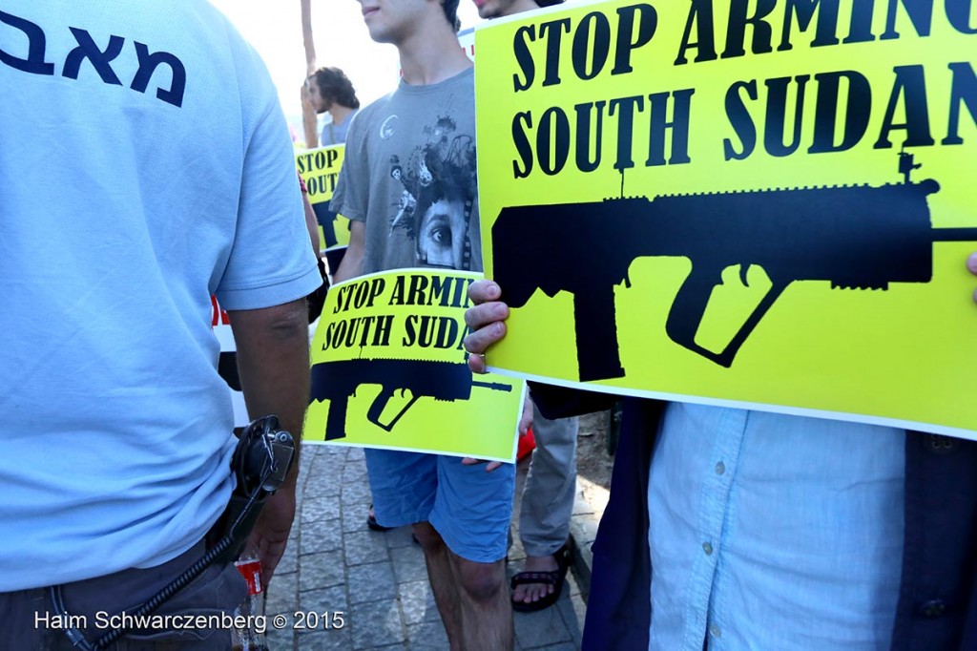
> What is the depth value of the light blue button-up shirt (metres)?
roughly 1.24 m
> Would you mind estimating how wide the yellow protest sign near (406, 370) is (metres)?
roughly 0.46 m
> Tell me how wide the flip flop sandal near (544, 579) is. (in metres)
roughly 0.12 m
> Compute the depth of the gray t-shirt near (414, 178) in camera coordinates. (in metres)
roughly 2.00 m
> In the actual world, the flip flop sandal near (544, 579) is how far from the light blue button-up shirt near (773, 532) (metres)?
roughly 1.34 m
> The yellow protest sign near (406, 370) — depth (metres)?
roughly 1.93 m
> How far from the camera would you say the flip flop sandal near (544, 579) is (metres)?
roughly 2.51 m
